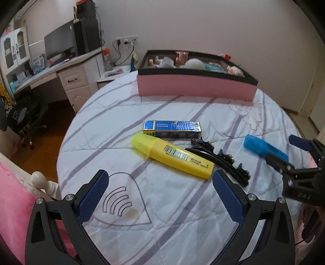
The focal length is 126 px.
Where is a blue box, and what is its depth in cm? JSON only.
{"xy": [172, 129], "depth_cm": 16.4}
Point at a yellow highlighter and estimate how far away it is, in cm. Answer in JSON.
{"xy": [172, 156], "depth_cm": 13.6}
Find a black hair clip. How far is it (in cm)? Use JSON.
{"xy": [220, 158], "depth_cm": 13.6}
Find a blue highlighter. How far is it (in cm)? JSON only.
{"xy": [264, 147], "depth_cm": 13.7}
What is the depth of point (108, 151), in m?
0.152
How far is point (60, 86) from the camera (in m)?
1.381
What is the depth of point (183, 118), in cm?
19.6
